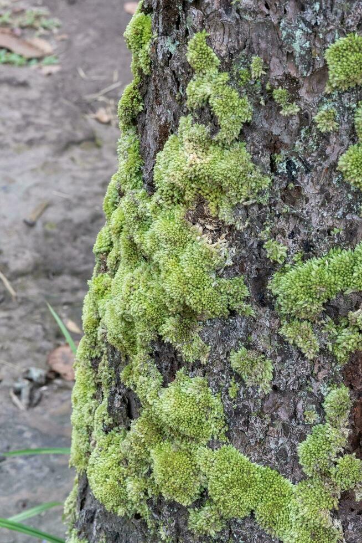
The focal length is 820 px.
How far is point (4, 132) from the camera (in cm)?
153.3
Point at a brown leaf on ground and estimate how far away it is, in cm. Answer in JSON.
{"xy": [62, 362], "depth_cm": 110.9}
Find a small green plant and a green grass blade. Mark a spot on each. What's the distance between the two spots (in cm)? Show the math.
Small green plant: pixel (63, 329), depth ≈ 83.1 cm
Green grass blade: pixel (33, 511), depth ≈ 74.5 cm
Gap in the image plane ≈ 15.9 cm
Depth gap = 83.1 - 74.5 = 8.6 cm
Straight-line distance = √(gap in the image plane² + depth gap²) = √(15.9² + 8.6²) = 18.1 cm
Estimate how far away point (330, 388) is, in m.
0.563
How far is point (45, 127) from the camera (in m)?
1.555
